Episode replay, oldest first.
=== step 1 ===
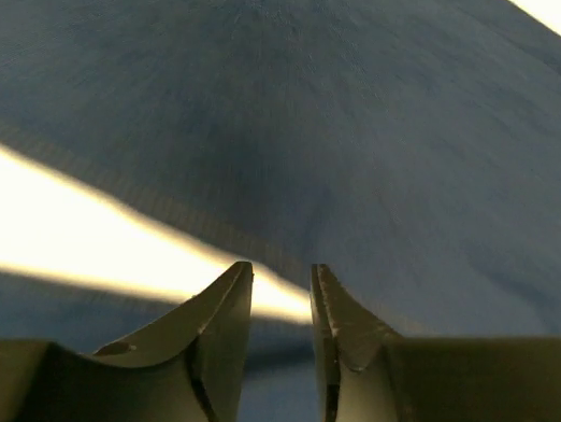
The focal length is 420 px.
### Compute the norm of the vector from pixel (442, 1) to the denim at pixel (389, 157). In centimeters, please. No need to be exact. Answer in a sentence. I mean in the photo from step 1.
I'd say 7 cm.

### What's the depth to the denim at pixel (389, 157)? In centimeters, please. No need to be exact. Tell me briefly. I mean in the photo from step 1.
Roughly 20 cm from the viewpoint.

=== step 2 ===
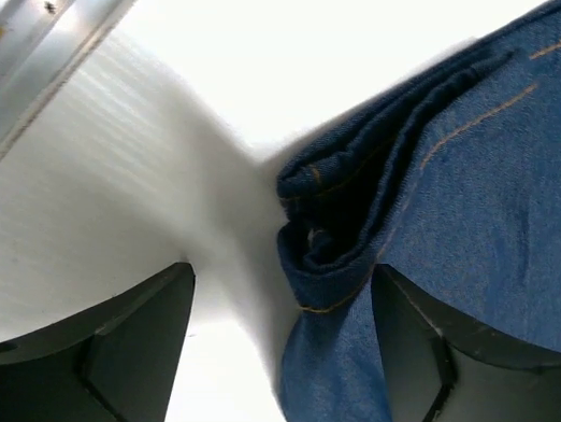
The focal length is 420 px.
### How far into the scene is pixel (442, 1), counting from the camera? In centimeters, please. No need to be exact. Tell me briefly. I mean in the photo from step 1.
17 cm or so.

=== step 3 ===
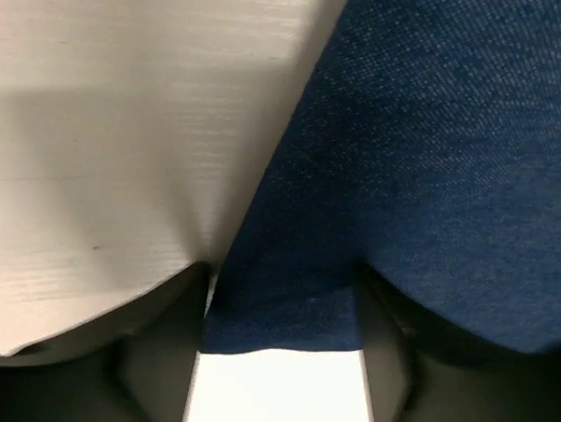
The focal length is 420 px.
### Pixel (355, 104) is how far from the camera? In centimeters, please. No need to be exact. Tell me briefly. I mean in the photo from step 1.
19 cm or so.

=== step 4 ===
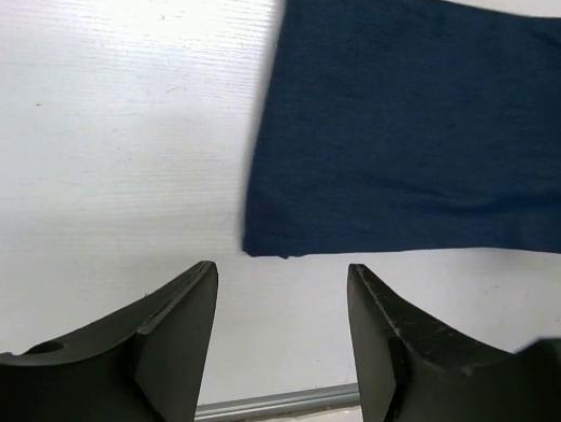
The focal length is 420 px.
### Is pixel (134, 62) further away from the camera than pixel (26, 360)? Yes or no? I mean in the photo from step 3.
yes

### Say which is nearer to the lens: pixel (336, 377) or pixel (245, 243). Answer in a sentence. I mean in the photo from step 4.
The nearer one is pixel (245, 243).

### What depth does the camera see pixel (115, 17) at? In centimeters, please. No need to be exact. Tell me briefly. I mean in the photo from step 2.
11 cm, roughly.

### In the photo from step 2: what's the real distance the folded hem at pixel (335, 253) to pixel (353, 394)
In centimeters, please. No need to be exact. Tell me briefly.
Somewhere around 7 cm.

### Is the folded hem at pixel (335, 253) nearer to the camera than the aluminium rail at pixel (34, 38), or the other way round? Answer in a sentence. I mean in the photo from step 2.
It looks like the aluminium rail is nearer.

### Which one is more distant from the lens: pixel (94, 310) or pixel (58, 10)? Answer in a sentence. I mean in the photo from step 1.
The farther one is pixel (94, 310).

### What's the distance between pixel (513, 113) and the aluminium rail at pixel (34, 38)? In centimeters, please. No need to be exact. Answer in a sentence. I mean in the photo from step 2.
The distance is about 16 cm.

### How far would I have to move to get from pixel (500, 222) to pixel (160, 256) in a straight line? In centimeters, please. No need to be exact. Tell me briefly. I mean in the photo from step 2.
Close to 15 cm.

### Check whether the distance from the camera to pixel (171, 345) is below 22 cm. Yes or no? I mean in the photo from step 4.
yes

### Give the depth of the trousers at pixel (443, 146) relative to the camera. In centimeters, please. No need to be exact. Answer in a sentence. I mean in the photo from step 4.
The depth is 41 cm.

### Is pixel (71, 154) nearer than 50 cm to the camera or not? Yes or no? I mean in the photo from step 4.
yes

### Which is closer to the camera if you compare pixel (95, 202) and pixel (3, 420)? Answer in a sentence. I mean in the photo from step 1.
The closer one is pixel (3, 420).

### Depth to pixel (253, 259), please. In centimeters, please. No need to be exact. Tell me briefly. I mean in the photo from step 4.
40 cm, roughly.

